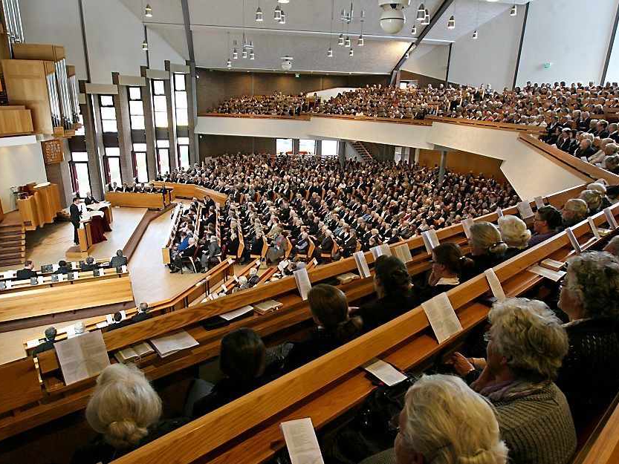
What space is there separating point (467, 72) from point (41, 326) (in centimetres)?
1938

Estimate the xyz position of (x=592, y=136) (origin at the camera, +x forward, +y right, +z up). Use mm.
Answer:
(6785, 4781, 1607)

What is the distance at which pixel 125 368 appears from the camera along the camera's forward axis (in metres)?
1.43

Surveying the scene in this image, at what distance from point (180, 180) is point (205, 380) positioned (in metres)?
15.5

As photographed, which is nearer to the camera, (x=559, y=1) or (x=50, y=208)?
(x=50, y=208)

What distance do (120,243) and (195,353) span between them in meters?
9.82

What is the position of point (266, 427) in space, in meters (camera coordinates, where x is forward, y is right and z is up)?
(1.50, -0.16, -0.74)

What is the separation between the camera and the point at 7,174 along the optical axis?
427 inches

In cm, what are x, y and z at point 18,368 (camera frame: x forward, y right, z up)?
(166, -123, -58)

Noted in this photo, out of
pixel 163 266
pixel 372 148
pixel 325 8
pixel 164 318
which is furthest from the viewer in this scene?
pixel 372 148

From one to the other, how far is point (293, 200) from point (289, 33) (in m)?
8.58

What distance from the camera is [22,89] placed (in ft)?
33.1

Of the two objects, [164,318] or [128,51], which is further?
[128,51]

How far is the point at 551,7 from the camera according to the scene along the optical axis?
16300 mm

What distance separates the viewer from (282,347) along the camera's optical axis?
2127 mm

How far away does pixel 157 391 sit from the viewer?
6.86 ft

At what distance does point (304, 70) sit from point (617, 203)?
18.2m

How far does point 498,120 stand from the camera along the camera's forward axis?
990cm

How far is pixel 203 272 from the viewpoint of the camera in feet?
29.2

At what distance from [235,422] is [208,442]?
11 cm

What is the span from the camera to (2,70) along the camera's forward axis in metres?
10.4

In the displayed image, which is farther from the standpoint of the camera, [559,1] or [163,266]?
[559,1]

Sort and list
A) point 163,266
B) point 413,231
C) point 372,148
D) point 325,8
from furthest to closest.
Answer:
point 372,148 > point 325,8 > point 163,266 > point 413,231
